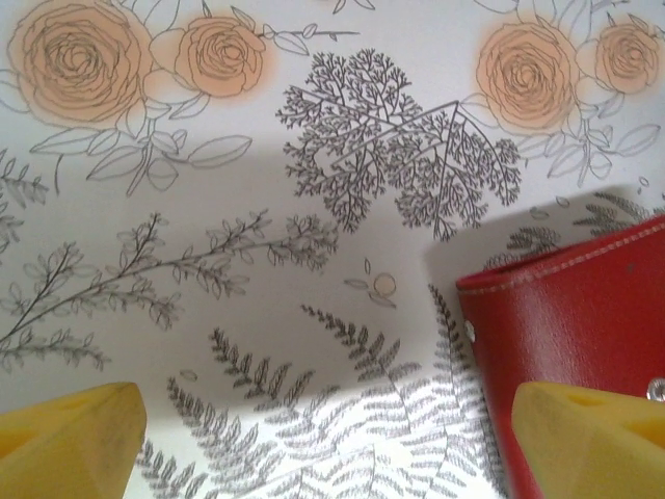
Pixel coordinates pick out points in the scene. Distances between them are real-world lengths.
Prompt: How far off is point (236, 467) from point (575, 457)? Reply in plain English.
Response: It comes to 9.6 cm.

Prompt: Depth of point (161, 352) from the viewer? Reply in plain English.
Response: 12.4 cm from the camera.

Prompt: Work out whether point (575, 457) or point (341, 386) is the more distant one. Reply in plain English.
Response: It would be point (341, 386).

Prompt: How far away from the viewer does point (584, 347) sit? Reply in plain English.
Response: Around 12.0 cm.

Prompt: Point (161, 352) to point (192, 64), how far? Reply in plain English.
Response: My estimate is 9.0 cm.

